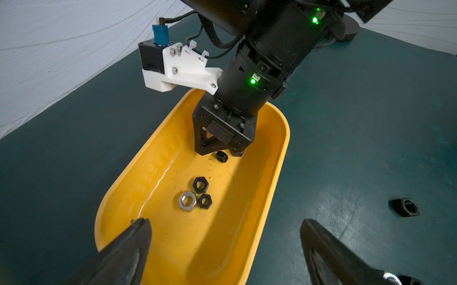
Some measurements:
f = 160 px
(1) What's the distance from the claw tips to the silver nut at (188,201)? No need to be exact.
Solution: 0.15 meters
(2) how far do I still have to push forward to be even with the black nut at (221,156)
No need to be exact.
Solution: 0.15 meters
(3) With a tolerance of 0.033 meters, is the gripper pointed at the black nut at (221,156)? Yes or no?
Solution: no
